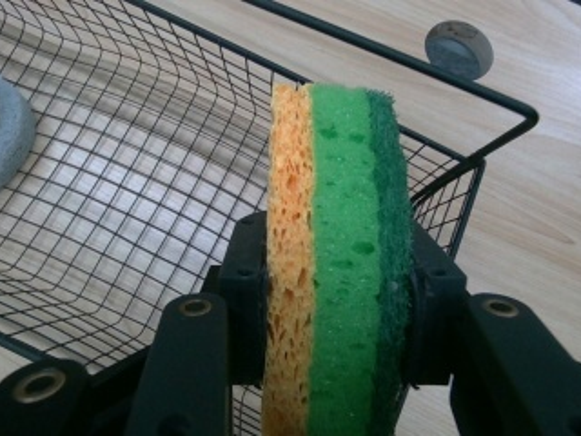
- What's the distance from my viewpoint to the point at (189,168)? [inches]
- roughly 9.3in
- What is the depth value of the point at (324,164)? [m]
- roughly 0.078m
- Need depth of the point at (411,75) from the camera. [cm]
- roughly 26.8cm
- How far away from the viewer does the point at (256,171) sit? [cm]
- roughly 24.0cm
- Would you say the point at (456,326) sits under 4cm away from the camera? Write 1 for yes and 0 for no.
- 0
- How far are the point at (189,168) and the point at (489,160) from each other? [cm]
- roughly 19.1cm
